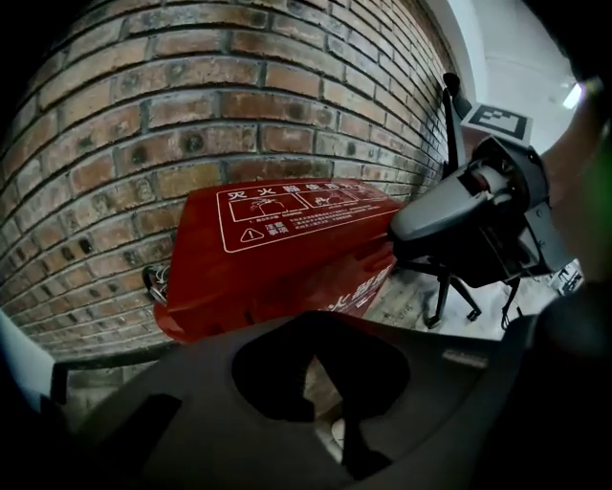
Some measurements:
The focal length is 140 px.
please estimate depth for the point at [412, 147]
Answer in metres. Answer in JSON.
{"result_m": 0.473}
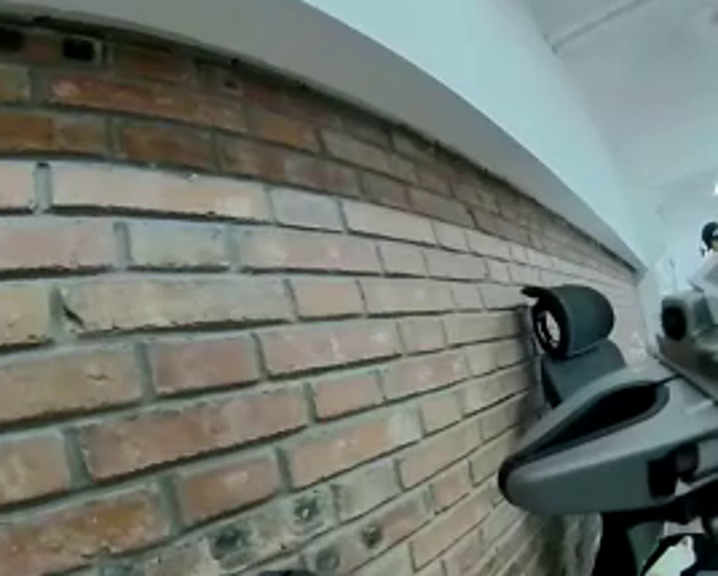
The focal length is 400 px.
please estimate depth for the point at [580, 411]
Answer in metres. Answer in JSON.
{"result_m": 0.212}
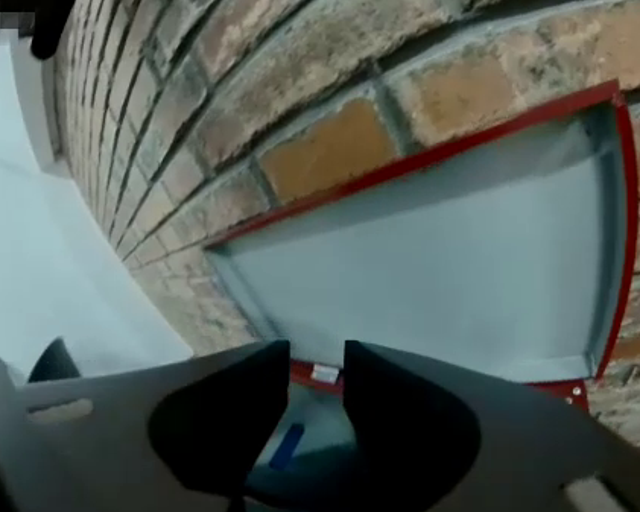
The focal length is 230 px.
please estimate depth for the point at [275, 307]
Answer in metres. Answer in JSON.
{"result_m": 0.284}
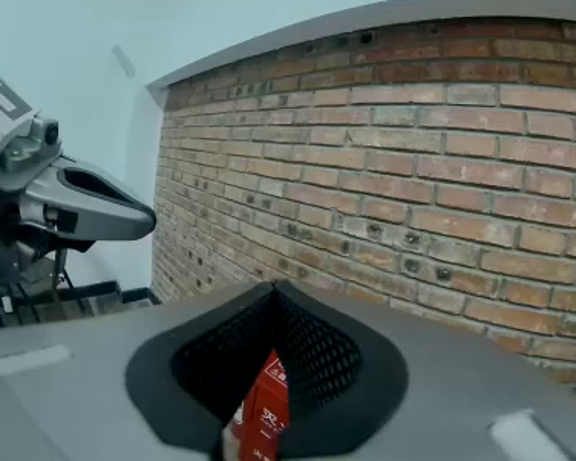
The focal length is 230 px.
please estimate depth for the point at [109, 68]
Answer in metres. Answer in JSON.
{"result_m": 0.915}
